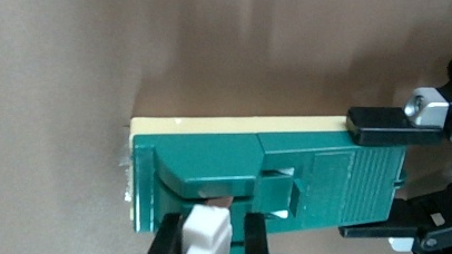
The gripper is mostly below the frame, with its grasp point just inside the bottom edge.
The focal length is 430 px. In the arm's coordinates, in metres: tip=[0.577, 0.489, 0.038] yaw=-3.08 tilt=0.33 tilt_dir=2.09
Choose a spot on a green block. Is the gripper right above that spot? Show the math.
Green block: pixel (262, 175)
Where the gripper would land: (214, 243)
Error right in the image ≈ 0.022 m
Error up in the image ≈ 0.017 m
Image right, in the arm's axes = (cos(yaw), sin(yaw)) = (cos(-3.08), sin(-3.08)) = (-0.998, -0.062)
Image up, in the arm's axes = (-sin(yaw), cos(yaw)) = (0.062, -0.998)
Move = error right * image right + error up * image up = 0.022 * (-0.998, -0.062) + 0.017 * (0.062, -0.998) = (-0.021, -0.018) m
Goal = tip + move = (0.577, 0.489) + (-0.021, -0.018) = (0.556, 0.471) m
Distance to move = sqrt((-0.021)^2 + (-0.018)^2) = 0.028 m
Lined up (within 0.02 m)? 0.028 >= 0.02, so no
